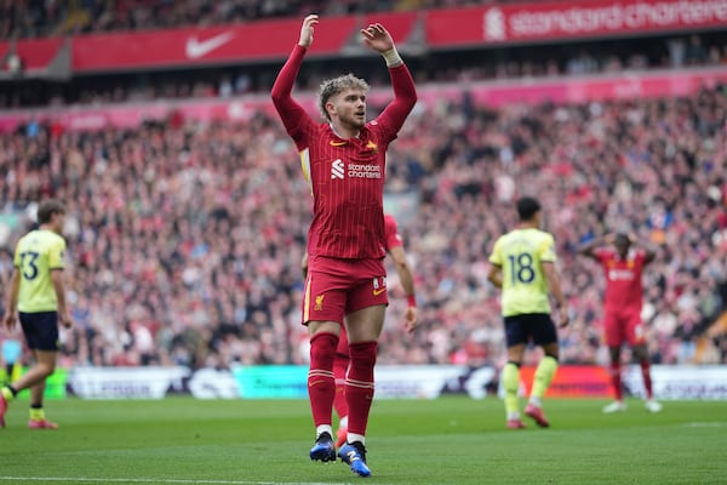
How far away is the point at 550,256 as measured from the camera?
15672 millimetres

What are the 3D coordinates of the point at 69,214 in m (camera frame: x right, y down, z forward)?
(-8.52, -0.83, 39.34)

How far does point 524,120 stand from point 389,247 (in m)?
23.3

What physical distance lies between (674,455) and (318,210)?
3.83m

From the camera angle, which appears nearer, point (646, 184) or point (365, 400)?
point (365, 400)

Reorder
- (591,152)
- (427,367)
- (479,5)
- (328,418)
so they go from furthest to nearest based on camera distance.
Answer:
(479,5) → (591,152) → (427,367) → (328,418)

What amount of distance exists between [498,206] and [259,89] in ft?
42.9

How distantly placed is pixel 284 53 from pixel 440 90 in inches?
216

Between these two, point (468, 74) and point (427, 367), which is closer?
point (427, 367)

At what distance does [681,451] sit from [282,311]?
21.2 metres

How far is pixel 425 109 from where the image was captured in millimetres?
39219

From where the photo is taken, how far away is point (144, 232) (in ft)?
124

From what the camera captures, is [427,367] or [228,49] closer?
[427,367]

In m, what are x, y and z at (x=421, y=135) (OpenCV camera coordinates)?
(1.61, -3.00, 37.94)

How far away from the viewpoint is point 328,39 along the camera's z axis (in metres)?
41.5

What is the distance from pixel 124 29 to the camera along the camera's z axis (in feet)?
148

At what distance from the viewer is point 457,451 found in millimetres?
11938

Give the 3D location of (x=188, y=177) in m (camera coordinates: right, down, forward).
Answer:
(-5.08, -1.88, 39.34)

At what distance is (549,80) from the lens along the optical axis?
127 feet

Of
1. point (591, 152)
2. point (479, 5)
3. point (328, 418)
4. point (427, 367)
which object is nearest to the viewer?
point (328, 418)

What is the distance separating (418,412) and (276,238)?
52.0 feet

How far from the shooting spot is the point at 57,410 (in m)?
21.6

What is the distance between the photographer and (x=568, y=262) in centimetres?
3017
